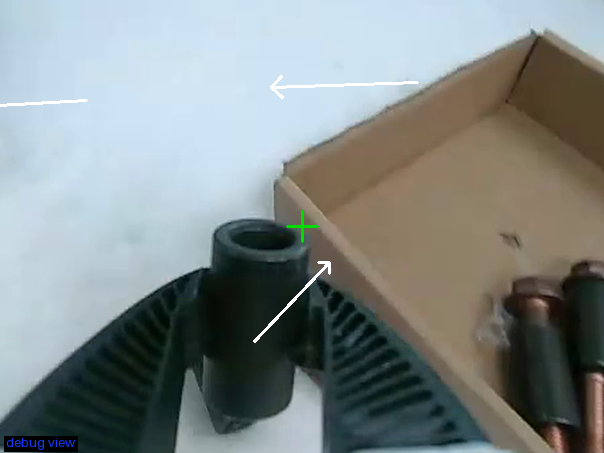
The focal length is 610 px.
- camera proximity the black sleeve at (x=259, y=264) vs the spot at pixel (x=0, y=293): black sleeve at (x=259, y=264)
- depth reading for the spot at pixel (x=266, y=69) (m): 0.302
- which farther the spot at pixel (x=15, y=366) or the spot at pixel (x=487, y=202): spot at pixel (x=487, y=202)
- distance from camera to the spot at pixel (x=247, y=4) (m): 0.330
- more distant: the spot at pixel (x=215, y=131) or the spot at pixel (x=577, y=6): spot at pixel (x=577, y=6)
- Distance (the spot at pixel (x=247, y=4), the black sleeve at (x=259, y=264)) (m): 0.253
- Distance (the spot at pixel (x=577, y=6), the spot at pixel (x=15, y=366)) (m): 0.342
